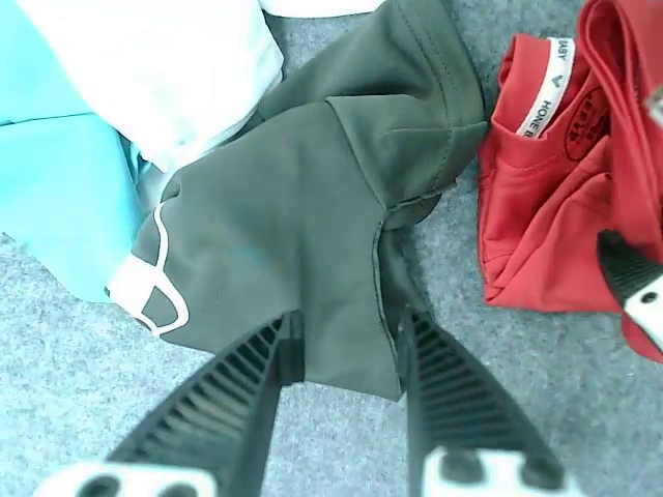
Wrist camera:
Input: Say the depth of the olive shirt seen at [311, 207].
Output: About 191 millimeters.
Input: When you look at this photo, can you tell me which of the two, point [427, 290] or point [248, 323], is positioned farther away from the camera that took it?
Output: Point [427, 290], I'd say.
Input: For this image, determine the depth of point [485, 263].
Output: It's about 238 millimeters away.
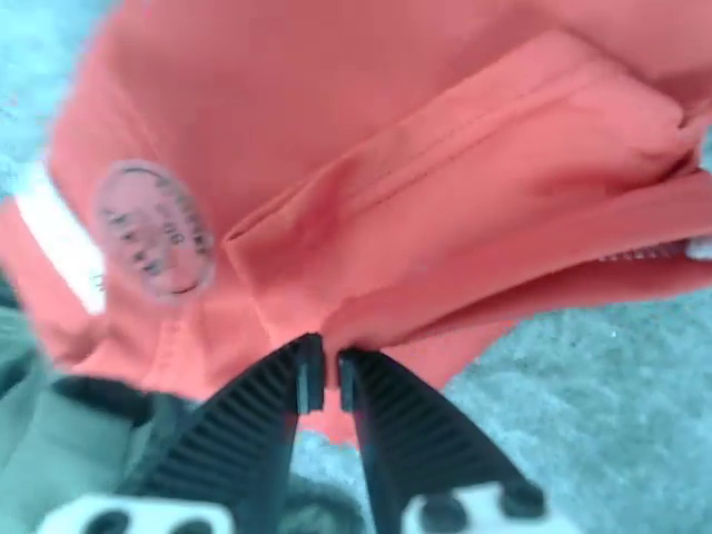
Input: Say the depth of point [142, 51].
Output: About 128 millimeters.
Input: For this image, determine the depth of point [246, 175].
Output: It's about 137 millimeters away.
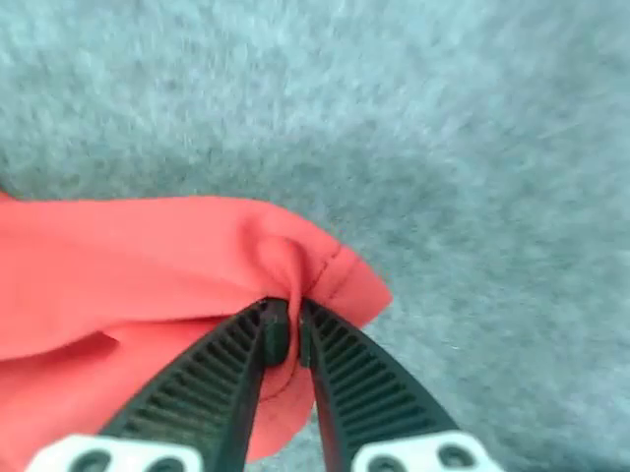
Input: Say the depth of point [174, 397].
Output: About 89 millimeters.
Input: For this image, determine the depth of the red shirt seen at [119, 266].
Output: It's about 148 millimeters away.
